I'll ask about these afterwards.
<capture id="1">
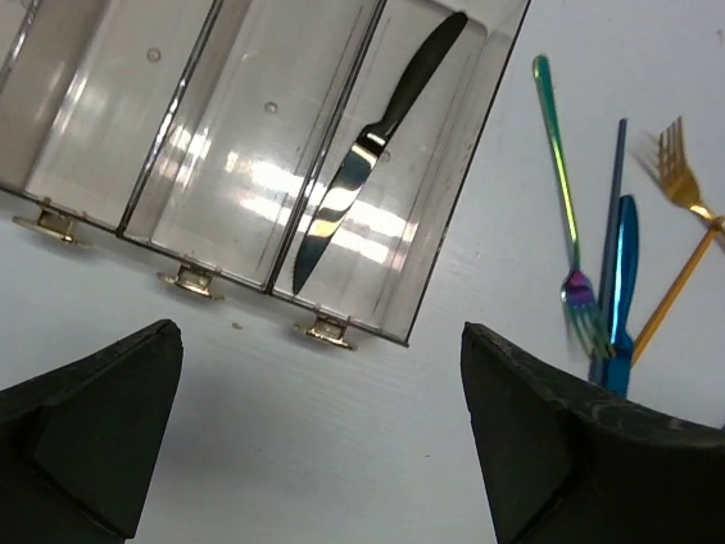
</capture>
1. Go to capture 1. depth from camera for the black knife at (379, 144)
329 mm
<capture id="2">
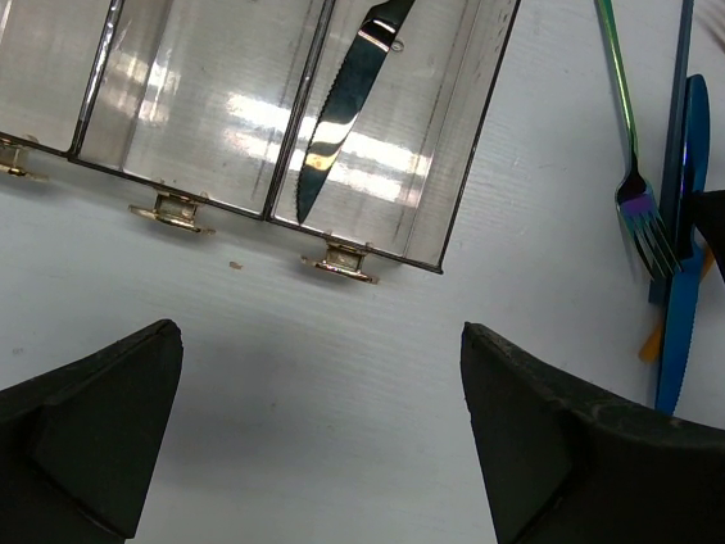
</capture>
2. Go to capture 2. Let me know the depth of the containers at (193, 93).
255 mm
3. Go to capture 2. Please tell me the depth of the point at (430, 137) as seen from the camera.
278 mm
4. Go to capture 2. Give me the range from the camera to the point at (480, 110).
281 mm
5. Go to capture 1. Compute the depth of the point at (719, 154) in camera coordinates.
379 mm
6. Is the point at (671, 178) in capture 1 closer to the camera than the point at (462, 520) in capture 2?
No
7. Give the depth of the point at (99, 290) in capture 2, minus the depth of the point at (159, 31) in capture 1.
-49 mm
